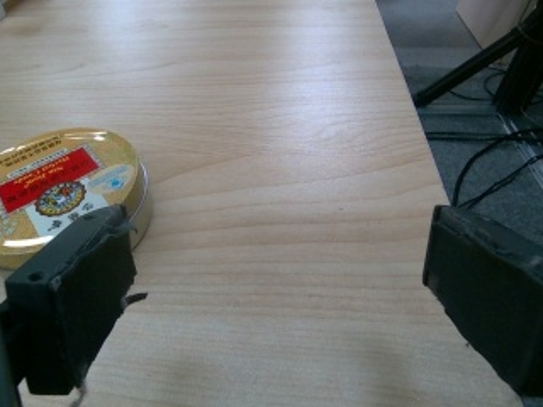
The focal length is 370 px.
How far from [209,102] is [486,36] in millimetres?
1731

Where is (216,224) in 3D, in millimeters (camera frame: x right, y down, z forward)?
(-24, 9, 155)

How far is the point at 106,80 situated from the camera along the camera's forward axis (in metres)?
0.240

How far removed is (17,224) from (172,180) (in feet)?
0.222

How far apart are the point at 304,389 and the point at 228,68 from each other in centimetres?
20.3

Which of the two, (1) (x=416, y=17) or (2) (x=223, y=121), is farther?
(1) (x=416, y=17)

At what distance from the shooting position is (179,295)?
5.23 inches

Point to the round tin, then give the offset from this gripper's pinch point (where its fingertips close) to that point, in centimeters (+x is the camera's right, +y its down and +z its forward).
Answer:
(48,197), offset (-8.5, -1.1, 2.0)

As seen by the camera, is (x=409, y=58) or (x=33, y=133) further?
(x=409, y=58)

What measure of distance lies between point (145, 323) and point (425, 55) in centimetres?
169.9

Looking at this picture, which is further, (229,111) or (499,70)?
(499,70)

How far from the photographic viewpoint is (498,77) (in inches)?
57.03

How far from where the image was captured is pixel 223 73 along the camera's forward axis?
0.242 meters

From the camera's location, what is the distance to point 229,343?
121 mm

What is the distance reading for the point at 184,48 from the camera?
0.883 ft

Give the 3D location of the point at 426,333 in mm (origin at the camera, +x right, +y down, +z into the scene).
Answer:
(51, 43, 124)

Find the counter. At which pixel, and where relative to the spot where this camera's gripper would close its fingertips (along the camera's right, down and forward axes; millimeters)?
[272, 128], offset (-2, -49, 88)

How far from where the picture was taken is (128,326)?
12.5cm

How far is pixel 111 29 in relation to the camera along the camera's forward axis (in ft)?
0.977
